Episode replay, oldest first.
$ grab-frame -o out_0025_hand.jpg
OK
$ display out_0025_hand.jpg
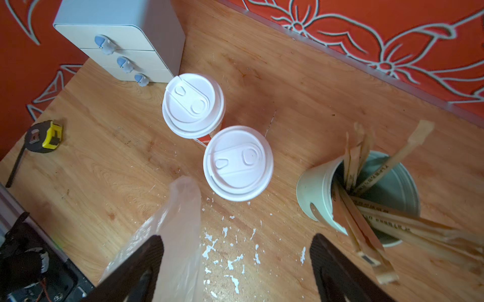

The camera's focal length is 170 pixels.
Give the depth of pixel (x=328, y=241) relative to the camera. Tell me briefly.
About 84mm.
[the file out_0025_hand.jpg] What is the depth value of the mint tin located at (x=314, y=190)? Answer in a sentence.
Its depth is about 259mm.
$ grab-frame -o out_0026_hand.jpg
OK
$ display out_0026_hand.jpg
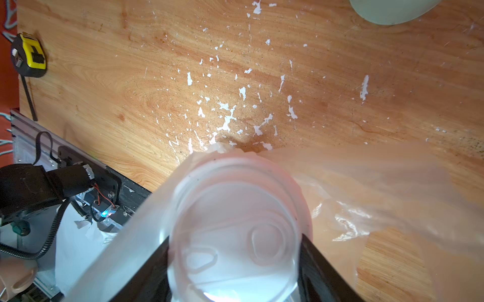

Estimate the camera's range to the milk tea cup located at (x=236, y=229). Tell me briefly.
Maybe 88mm.
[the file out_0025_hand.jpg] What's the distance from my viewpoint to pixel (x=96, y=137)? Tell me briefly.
Estimated at 435mm.
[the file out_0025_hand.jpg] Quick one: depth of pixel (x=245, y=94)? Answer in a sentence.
It's 424mm away.
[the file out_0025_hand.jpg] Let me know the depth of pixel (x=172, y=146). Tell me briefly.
411mm, roughly.
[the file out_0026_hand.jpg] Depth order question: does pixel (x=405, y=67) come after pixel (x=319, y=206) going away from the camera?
no
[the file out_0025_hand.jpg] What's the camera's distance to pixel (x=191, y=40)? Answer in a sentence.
It's about 476mm away.
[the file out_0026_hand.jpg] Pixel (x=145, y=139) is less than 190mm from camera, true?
no
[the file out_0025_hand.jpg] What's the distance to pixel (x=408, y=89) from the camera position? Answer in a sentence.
It's about 394mm away.
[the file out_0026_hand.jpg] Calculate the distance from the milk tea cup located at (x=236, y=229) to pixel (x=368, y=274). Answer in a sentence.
I get 288mm.
